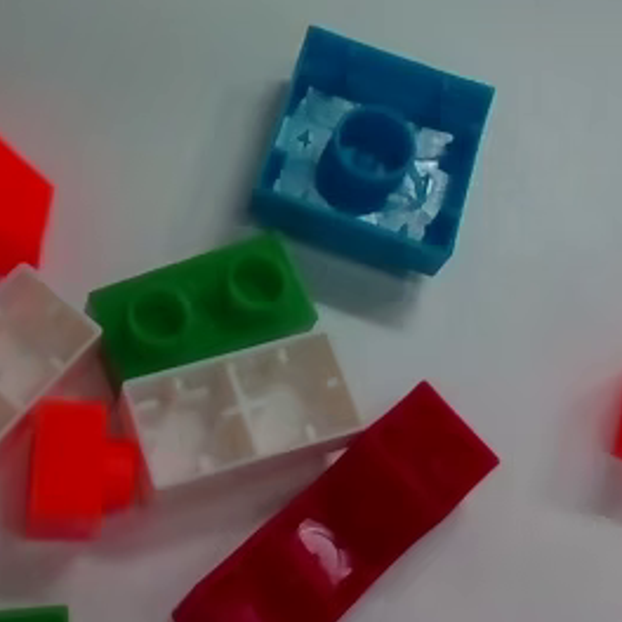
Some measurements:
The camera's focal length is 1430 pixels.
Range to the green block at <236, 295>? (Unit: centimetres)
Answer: Around 20.2 cm.
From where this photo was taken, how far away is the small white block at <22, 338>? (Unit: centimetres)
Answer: Around 19.8 cm.
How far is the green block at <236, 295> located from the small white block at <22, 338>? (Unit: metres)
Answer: Around 0.031 m.
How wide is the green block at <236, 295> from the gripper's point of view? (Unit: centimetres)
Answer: Around 1.4 cm.
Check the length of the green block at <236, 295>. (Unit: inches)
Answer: Around 1.2 in.
